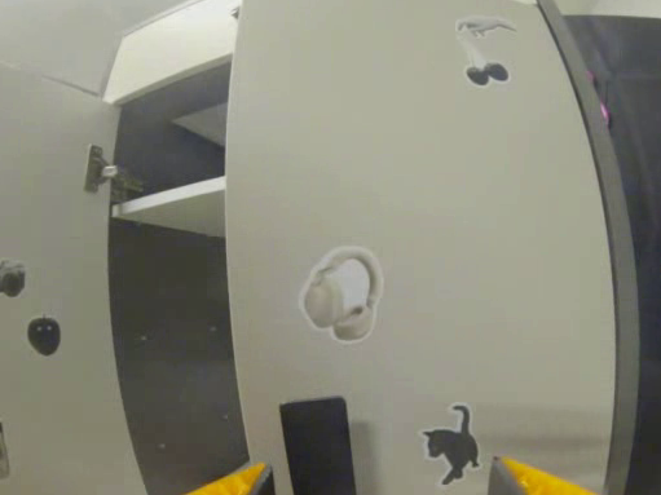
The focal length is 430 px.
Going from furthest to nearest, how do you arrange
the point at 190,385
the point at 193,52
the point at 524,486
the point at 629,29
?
the point at 629,29
the point at 190,385
the point at 193,52
the point at 524,486

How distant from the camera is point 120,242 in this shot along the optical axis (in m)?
0.456

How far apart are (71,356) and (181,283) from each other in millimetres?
234

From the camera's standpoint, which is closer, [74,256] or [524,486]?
[524,486]

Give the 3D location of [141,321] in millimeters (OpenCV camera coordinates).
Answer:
(-236, 96, 472)

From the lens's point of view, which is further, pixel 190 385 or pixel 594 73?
pixel 594 73

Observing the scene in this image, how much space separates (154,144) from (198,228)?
0.152 m

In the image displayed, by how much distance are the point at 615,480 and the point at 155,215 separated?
561 millimetres

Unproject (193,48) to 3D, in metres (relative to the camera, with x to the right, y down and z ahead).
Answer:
(-0.164, -0.268, 0.420)

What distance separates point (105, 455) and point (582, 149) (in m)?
0.551

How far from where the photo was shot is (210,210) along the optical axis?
1.573 feet

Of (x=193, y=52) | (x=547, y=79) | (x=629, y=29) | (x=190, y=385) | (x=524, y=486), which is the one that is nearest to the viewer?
(x=524, y=486)

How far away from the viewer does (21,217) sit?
0.314 meters

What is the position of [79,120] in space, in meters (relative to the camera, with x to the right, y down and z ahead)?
(-0.284, -0.170, 0.390)

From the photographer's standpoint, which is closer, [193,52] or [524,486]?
[524,486]

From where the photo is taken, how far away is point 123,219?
464mm

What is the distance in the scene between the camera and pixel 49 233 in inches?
13.68

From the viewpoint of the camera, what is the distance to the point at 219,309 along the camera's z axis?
64.7cm

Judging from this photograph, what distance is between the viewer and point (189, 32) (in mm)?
431

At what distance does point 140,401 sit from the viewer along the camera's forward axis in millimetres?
433

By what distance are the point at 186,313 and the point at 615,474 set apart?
55.8cm

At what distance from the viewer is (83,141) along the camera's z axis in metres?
0.397

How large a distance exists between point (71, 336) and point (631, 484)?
100.5 centimetres
